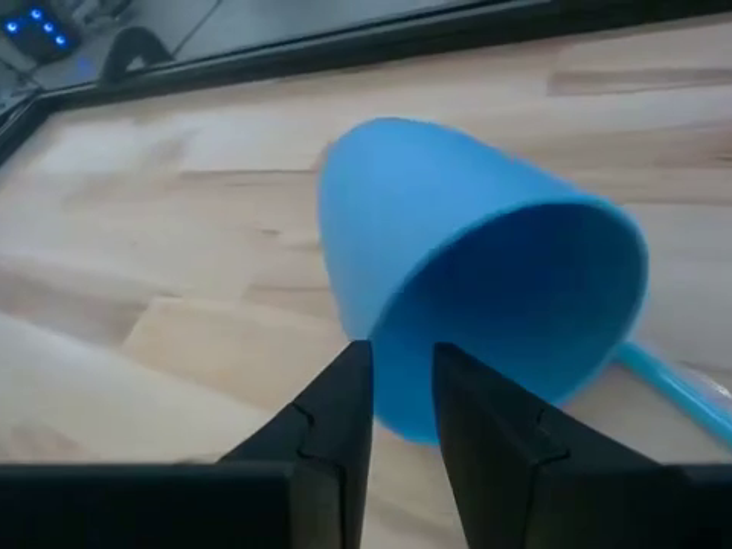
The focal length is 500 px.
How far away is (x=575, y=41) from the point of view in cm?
24.0

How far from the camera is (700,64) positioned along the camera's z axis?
0.652 feet

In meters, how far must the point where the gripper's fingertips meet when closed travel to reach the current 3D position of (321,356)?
0.09

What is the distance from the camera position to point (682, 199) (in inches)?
6.58

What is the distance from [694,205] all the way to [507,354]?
0.09 m

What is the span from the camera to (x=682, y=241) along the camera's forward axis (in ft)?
0.52

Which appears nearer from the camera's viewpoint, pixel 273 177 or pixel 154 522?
pixel 154 522

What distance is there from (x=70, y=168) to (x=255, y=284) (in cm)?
29.5

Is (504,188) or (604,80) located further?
(604,80)

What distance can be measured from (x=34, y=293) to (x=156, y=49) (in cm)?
28.3

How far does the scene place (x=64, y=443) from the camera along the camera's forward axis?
220mm

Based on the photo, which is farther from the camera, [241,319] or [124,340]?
[124,340]

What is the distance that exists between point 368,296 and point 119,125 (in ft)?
1.37

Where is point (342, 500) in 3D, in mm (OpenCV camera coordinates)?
(-3, 26, 57)

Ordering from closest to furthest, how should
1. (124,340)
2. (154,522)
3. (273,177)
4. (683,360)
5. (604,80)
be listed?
(154,522)
(683,360)
(604,80)
(124,340)
(273,177)

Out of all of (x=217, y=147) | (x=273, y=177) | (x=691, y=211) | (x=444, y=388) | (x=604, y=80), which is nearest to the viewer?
(x=444, y=388)

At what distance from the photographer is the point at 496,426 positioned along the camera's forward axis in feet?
0.23

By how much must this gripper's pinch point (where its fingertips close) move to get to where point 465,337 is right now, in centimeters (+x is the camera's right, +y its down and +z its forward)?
(2.0, -0.1, 3.5)

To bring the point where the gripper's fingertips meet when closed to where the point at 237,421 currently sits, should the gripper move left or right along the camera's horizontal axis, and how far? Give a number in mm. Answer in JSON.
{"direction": "left", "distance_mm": 58}

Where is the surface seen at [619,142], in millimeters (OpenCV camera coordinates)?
(98, -51, 192)

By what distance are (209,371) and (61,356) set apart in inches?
4.33

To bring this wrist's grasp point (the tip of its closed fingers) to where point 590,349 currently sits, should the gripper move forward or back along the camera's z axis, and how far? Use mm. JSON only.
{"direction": "forward", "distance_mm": 18}

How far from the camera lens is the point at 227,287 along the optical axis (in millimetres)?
236

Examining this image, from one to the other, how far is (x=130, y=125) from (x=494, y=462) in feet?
1.45

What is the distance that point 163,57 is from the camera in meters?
0.48

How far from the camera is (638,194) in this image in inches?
6.89

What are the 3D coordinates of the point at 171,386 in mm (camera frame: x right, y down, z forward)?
(-85, 49, 213)
